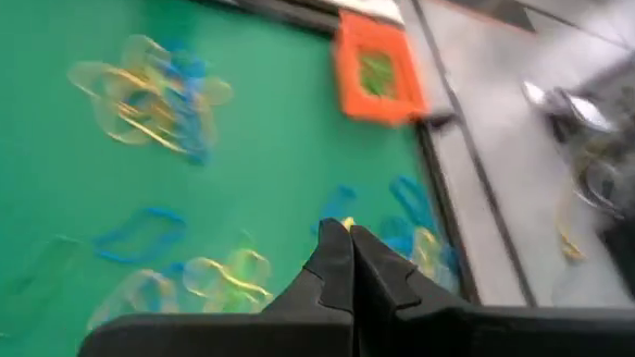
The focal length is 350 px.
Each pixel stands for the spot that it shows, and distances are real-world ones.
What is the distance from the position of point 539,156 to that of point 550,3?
8.063 feet

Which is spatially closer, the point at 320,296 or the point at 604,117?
the point at 320,296

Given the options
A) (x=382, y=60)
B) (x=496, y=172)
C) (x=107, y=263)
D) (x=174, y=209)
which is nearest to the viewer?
(x=107, y=263)

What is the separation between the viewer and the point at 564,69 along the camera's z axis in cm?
322.5

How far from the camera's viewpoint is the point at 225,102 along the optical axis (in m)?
0.414

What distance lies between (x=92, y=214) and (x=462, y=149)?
202.6 centimetres

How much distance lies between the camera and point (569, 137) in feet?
8.782

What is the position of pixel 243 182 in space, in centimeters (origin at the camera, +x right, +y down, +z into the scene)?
(-8.0, 0.4, 37.8)

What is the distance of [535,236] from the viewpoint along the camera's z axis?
6.427 feet

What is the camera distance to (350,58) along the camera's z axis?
0.485m

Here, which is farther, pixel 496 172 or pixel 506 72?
pixel 506 72

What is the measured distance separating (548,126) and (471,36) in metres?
0.901

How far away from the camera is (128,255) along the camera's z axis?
0.983ft

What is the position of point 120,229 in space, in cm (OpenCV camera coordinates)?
(-17.3, 4.4, 30.6)

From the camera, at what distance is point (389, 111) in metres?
0.480

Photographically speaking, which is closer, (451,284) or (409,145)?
(451,284)

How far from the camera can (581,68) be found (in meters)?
3.381

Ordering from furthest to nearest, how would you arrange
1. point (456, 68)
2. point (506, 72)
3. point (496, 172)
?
point (506, 72) > point (456, 68) > point (496, 172)

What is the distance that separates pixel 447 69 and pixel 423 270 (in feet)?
7.353

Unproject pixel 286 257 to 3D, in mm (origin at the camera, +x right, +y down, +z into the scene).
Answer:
(-32, 81, 361)

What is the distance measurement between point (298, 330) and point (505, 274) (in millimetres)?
1966

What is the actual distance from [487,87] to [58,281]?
8.970 ft

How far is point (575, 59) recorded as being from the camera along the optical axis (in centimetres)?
344.0
